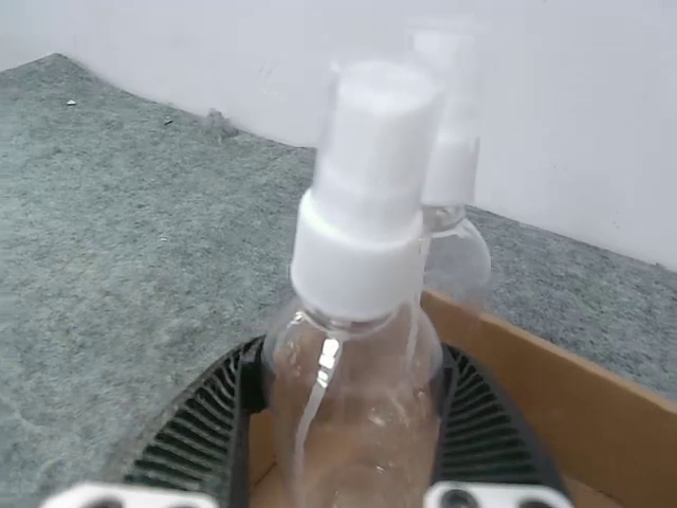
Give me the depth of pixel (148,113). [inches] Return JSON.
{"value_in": 16.6}
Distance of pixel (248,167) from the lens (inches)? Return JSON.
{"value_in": 13.9}
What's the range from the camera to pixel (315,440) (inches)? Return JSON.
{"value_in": 4.3}
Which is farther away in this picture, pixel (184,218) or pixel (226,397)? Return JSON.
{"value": "pixel (184,218)"}
